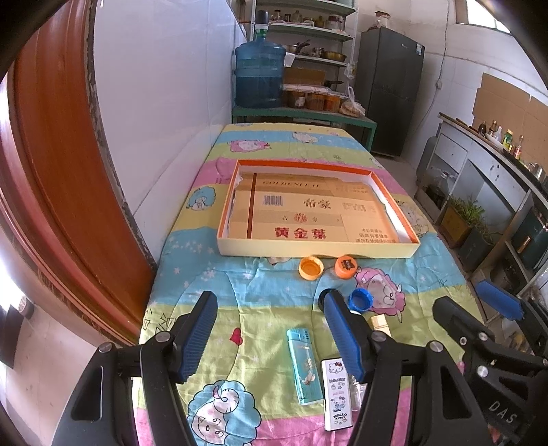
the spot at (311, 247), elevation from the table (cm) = 2.2
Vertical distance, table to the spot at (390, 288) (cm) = 0.0
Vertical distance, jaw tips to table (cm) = 10.0
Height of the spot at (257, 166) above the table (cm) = 2.0
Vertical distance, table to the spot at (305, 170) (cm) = 1.6
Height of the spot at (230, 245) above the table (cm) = 2.2
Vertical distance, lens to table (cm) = 21.8
